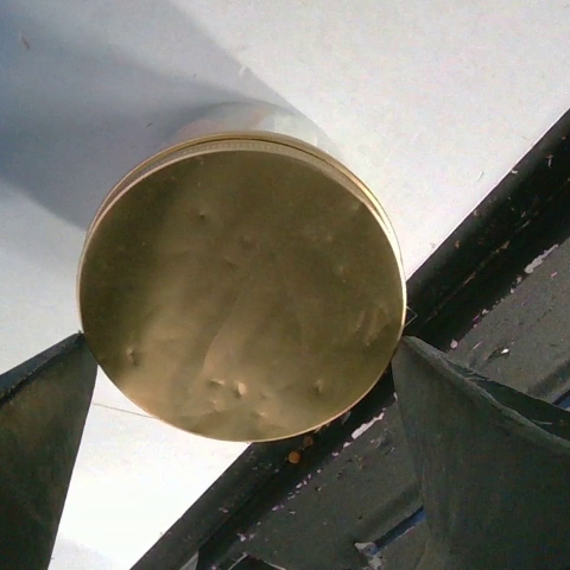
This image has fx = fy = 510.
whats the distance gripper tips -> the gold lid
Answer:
About 31 mm
